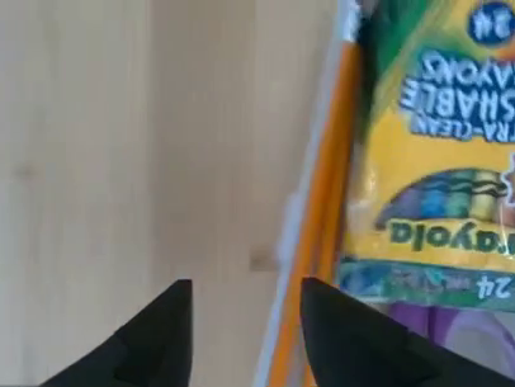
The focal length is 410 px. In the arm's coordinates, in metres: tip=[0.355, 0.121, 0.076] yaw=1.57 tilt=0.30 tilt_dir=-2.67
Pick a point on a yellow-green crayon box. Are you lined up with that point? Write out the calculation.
Yellow-green crayon box: at (466, 194)
Spot straight below the gripper: (254, 254)
Offset right in the picture ≈ 0.072 m
Offset up in the picture ≈ 0.028 m
Picture right, in the arm's axes = (cos(yaw), sin(yaw)) = (cos(1.57), sin(1.57)) = (0.001, 1.000)
Picture up, in the arm's axes = (-sin(yaw), cos(yaw)) = (-1.000, 0.001)
Move = offset right * picture right + offset up * picture up = 0.072 * (0.001, 1.000) + 0.028 * (-1.000, 0.001) = (-0.028, 0.072) m
Goal = tip + move = (0.355, 0.121) + (-0.028, 0.072) = (0.327, 0.193) m
Distance to move = sqrt((-0.028)^2 + 0.072^2) = 0.077 m
Lined up (within 0.02 m)? 0.077 >= 0.02, so no
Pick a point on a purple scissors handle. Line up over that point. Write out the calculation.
Purple scissors handle: at (431, 322)
Spot straight below the gripper: (254, 254)
Offset right in the picture ≈ 0.076 m
Offset up in the picture ≈ -0.026 m
Picture right, in the arm's axes = (cos(yaw), sin(yaw)) = (cos(1.57), sin(1.57)) = (0.001, 1.000)
Picture up, in the arm's axes = (-sin(yaw), cos(yaw)) = (-1.000, 0.001)
Move = offset right * picture right + offset up * picture up = 0.076 * (0.001, 1.000) + (-0.026) * (-1.000, 0.001) = (0.026, 0.076) m
Goal = tip + move = (0.355, 0.121) + (0.026, 0.076) = (0.381, 0.197) m
Distance to move = sqrt(0.026^2 + 0.076^2) = 0.080 m
Lined up to begin with (within 0.02 m)? 0.080 >= 0.02, so no
